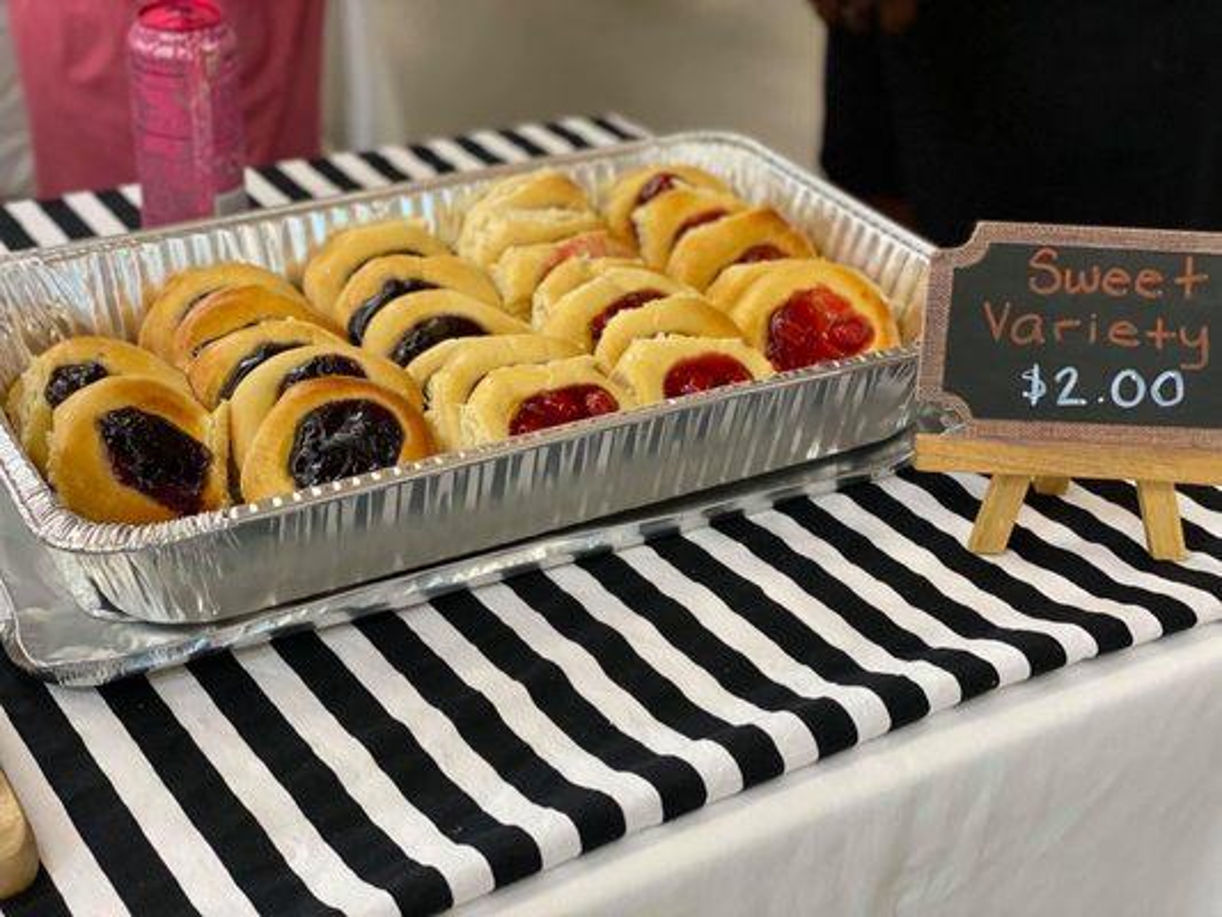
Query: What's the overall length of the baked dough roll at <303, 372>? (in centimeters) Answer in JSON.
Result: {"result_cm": 9}
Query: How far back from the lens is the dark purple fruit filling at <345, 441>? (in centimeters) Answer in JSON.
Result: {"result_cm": 122}
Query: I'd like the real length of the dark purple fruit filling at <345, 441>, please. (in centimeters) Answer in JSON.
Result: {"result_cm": 6}
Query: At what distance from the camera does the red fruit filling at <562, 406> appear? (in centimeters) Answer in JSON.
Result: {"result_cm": 126}
